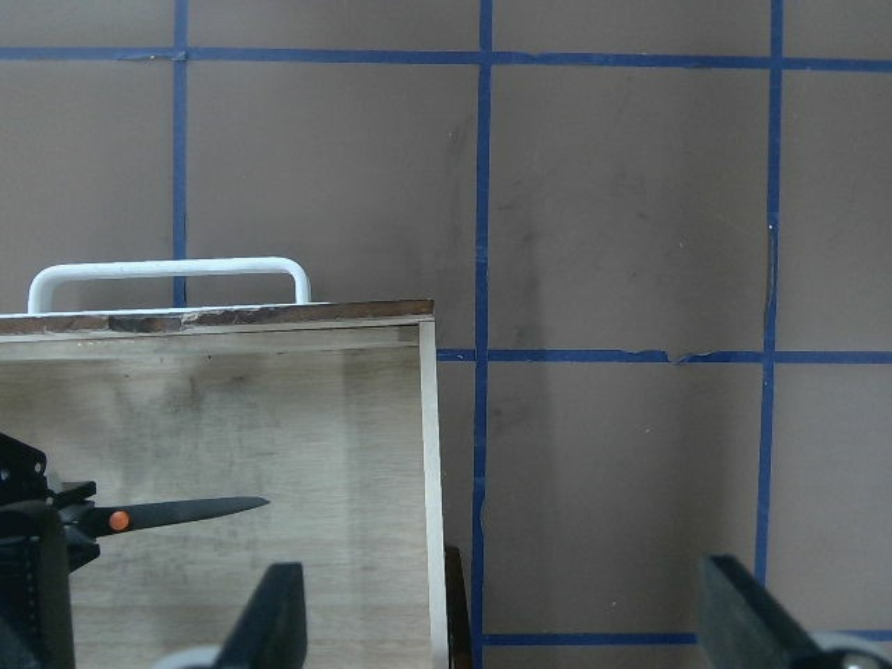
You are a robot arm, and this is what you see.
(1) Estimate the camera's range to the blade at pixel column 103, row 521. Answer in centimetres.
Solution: 35.9 cm.
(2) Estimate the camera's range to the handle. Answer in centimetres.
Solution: 38.1 cm.
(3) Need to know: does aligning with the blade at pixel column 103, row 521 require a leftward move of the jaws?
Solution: Yes.
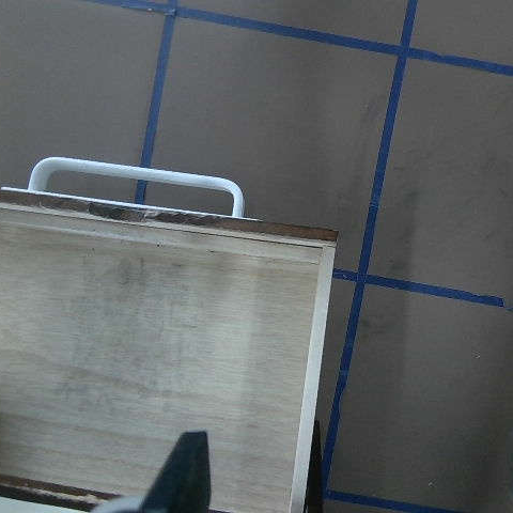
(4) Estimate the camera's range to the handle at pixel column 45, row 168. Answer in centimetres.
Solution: 37.9 cm.
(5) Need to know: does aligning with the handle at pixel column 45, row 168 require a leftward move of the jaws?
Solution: Yes.
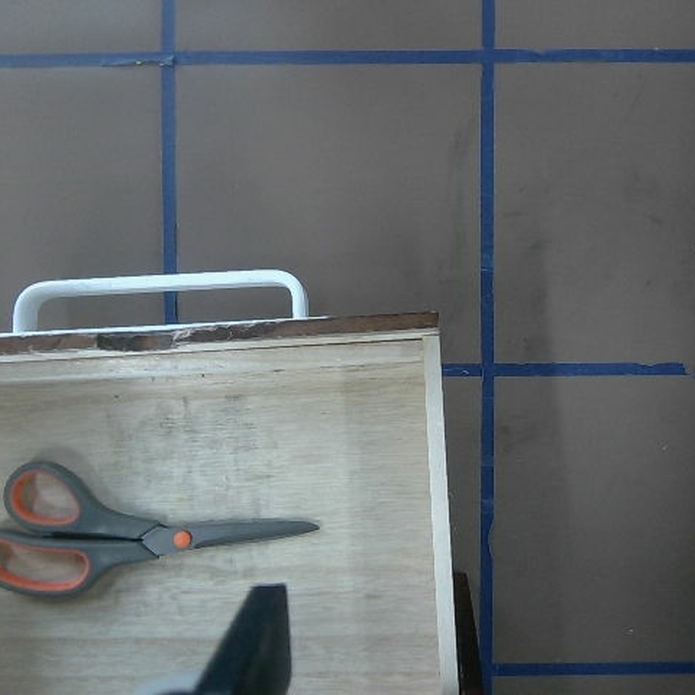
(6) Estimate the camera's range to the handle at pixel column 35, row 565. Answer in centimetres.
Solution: 39.9 cm.
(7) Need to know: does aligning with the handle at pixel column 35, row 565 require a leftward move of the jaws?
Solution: Yes.
